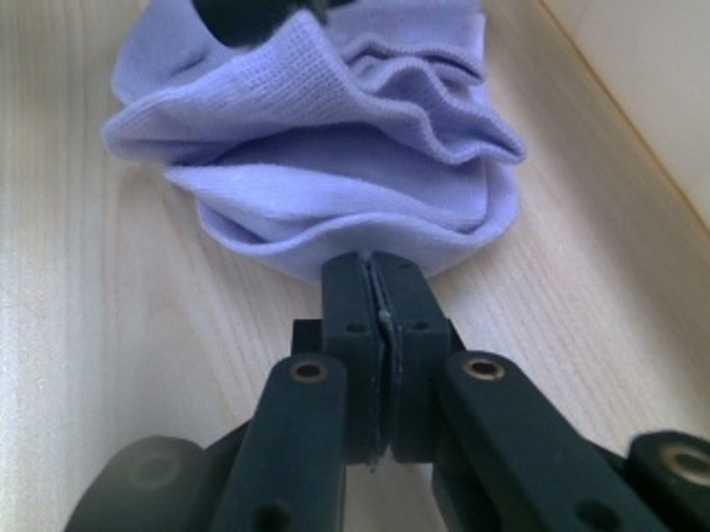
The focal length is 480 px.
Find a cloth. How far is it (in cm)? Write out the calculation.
Position in the image: (336, 140)
Edges: (105, 139), (515, 139)
Apparent size = 515 - 105 = 410 px
Actual size ≈ 8.7 cm
Depth = focal length * actual size / apparent size = 480 * 8.7 / 410 = 10.2 cm
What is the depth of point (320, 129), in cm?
10.4
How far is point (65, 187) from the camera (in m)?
0.135
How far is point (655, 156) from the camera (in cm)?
12.7
